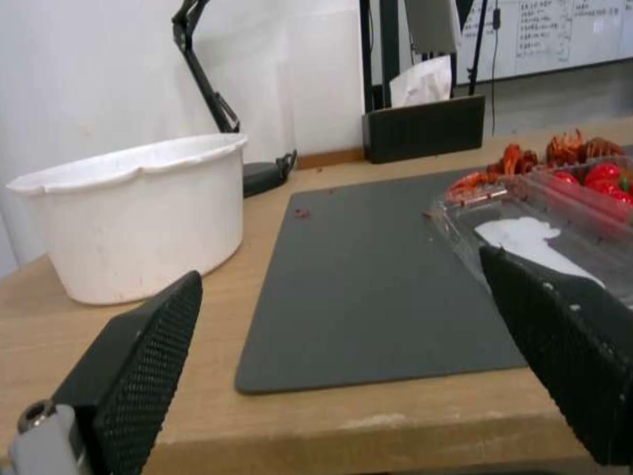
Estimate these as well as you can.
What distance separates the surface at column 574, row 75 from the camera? 2611 millimeters
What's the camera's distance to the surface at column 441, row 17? 1231 millimeters
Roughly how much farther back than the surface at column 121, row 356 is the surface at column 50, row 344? 193 millimeters
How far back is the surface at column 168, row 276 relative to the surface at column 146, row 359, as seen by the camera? 227 millimeters
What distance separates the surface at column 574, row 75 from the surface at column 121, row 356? 3388 millimeters
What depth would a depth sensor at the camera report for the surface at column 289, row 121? 760 millimeters
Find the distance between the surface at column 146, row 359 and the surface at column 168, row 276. 246 millimeters
